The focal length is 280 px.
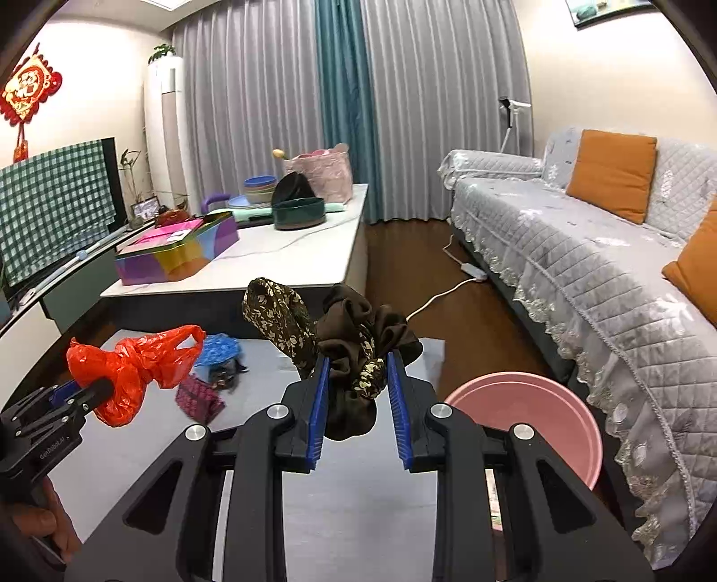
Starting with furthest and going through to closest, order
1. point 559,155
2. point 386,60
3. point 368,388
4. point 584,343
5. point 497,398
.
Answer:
point 386,60, point 559,155, point 584,343, point 497,398, point 368,388

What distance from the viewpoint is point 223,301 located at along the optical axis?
1.328ft

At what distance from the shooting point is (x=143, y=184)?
147.7 cm

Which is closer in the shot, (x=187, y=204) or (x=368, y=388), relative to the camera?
(x=368, y=388)

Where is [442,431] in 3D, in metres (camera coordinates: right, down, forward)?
(0.024, 0.039, 0.068)

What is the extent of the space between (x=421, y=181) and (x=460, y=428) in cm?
219.8

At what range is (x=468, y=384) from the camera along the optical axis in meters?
0.356

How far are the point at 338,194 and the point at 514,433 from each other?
897mm

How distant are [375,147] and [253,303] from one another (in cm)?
208.6

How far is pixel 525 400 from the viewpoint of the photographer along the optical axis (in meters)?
0.356

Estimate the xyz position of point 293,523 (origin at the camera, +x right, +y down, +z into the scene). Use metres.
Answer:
(-0.060, 0.212, 0.183)

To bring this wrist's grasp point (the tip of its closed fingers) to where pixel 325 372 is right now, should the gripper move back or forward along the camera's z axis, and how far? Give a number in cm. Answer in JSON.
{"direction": "back", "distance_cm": 2.9}

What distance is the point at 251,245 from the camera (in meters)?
0.580

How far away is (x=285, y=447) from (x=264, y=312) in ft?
0.271

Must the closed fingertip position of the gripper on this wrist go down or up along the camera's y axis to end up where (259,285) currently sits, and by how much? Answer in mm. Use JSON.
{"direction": "up", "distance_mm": 41}

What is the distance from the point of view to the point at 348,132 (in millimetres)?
1823

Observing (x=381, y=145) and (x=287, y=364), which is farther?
(x=381, y=145)

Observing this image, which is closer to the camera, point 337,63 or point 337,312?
point 337,312

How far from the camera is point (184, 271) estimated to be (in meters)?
0.439

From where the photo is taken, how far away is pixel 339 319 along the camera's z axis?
0.120 m

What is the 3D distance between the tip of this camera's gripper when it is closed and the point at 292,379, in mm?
256

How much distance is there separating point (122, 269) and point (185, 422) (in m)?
0.397

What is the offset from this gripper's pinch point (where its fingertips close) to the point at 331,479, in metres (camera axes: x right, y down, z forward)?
(-0.028, 0.147, 0.098)

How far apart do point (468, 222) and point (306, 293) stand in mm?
1171

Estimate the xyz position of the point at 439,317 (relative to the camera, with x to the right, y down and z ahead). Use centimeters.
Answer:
(29.9, 8.5, 98.2)

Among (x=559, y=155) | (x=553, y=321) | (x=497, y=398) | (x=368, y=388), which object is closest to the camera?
(x=368, y=388)

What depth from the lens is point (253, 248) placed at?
55.8cm
